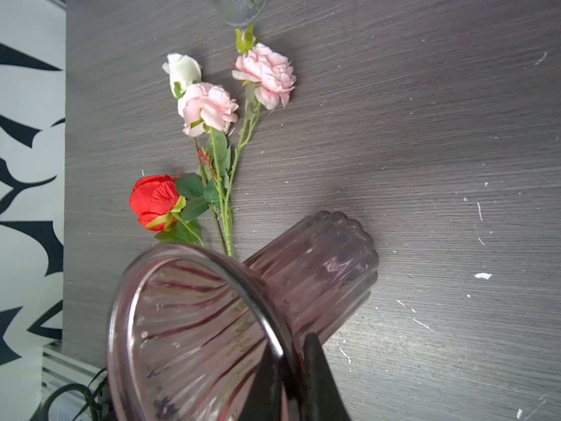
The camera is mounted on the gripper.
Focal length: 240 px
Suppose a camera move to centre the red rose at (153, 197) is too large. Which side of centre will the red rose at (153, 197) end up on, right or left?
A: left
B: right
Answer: B
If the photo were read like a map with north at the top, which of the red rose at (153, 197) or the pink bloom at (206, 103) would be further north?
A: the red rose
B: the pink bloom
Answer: B
